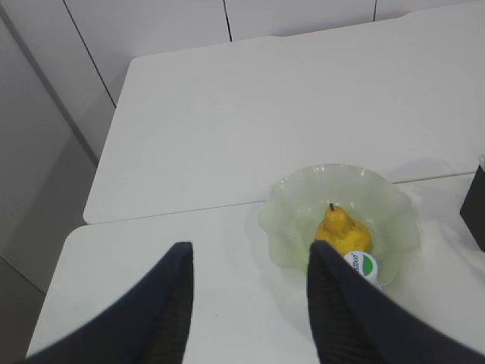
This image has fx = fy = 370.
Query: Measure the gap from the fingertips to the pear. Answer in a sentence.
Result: Measured at the fingertips, my distance to the pear is 395 millimetres.
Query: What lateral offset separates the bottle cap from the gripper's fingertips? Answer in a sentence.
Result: To line the gripper up with the bottle cap, it needs to move 104 millimetres right.
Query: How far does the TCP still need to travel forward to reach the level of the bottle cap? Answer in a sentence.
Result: In the gripper's forward direction, the gap from the tips to the bottle cap measures 184 millimetres.
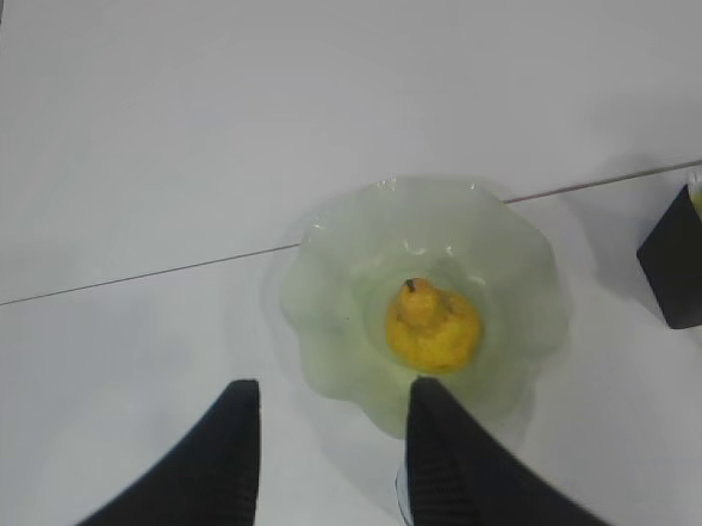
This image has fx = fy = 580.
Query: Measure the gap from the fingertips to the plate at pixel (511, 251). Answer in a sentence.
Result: Measured at the fingertips, my distance to the plate at pixel (511, 251) is 398 millimetres.
